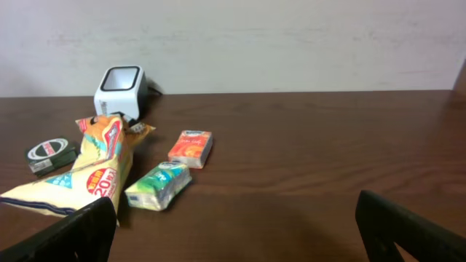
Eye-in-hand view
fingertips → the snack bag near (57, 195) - 255 mm
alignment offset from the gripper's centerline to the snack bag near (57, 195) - left by 193 mm, down by 102 mm
